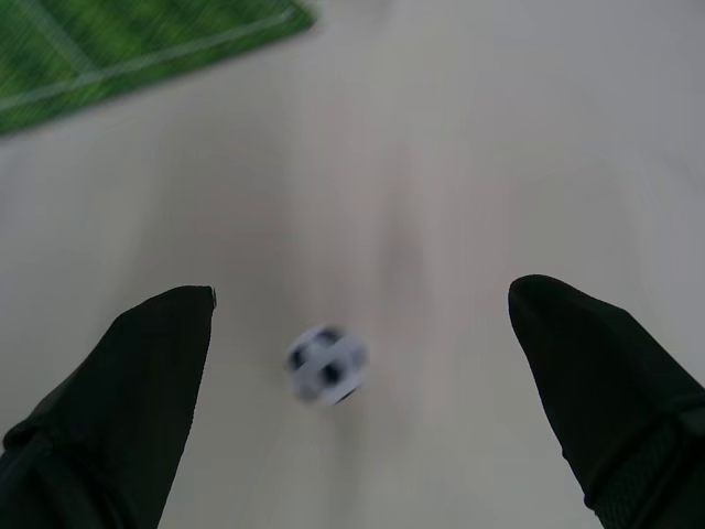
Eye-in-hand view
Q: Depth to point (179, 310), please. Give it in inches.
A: The depth is 3.2 inches.
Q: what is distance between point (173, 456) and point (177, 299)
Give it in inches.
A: approx 1.1 inches
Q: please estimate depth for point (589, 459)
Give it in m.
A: It's about 0.069 meters away.
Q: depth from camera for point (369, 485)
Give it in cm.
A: Approximately 13.7 centimeters.
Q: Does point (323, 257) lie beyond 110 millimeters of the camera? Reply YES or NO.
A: YES
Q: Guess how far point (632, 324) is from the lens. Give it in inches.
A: I'd say 2.8 inches.
